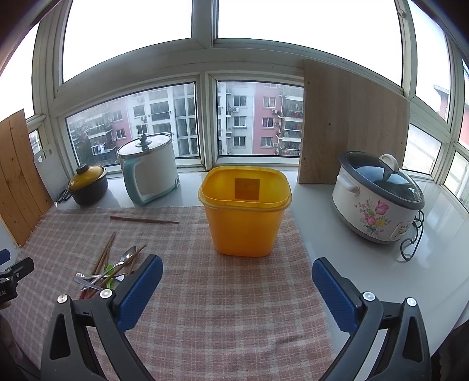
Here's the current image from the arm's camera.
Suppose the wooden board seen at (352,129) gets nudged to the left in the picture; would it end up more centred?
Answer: yes
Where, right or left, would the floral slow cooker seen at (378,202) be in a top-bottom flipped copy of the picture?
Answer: right
